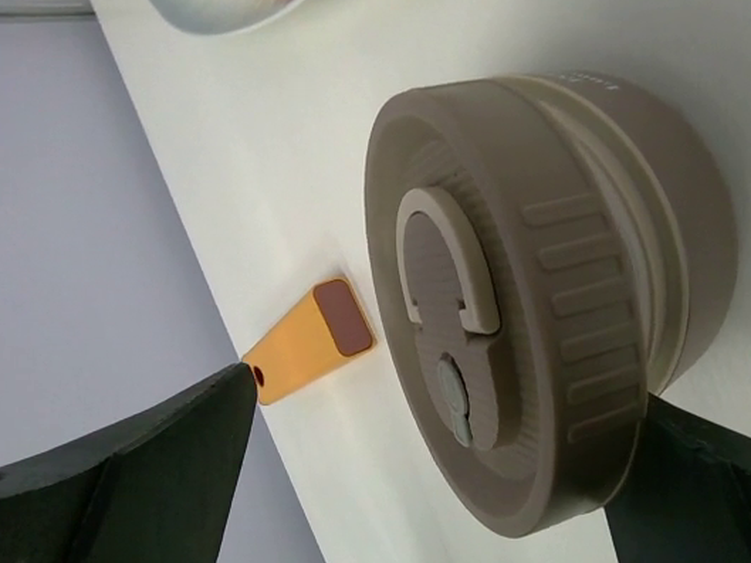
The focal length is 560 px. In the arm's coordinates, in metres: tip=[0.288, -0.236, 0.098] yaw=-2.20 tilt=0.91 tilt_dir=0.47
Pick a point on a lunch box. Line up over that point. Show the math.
Lunch box: pixel (567, 248)
Going straight down, the gripper lands at: (427, 377)
Error right in the picture ~ 0.043 m
Error up in the picture ~ 0.053 m
Picture right, in the arm's axes = (cos(yaw), sin(yaw)) = (cos(-2.20), sin(-2.20)) = (-0.589, -0.808)
Picture up, in the arm's axes = (-sin(yaw), cos(yaw)) = (0.808, -0.589)
Move = error right * picture right + error up * picture up = 0.043 * (-0.589, -0.808) + 0.053 * (0.808, -0.589) = (0.017, -0.066) m
New position = tip + move = (0.288, -0.236) + (0.017, -0.066) = (0.305, -0.302) m
Length of the move = sqrt(0.017**2 + (-0.066)**2) = 0.068 m
Already lined up (within 0.02 m)? 0.068 >= 0.02, so no
